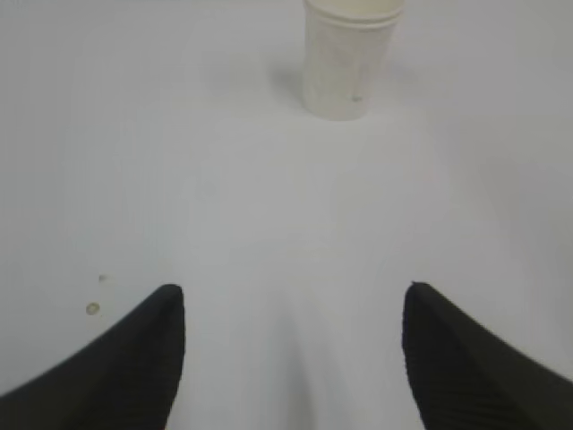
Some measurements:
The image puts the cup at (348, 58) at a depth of 12.1 inches.
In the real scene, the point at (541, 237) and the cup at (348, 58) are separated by 6.7 inches, point to point.
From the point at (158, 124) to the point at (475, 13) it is 16.1 inches.
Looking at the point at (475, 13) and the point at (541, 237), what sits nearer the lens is the point at (541, 237).
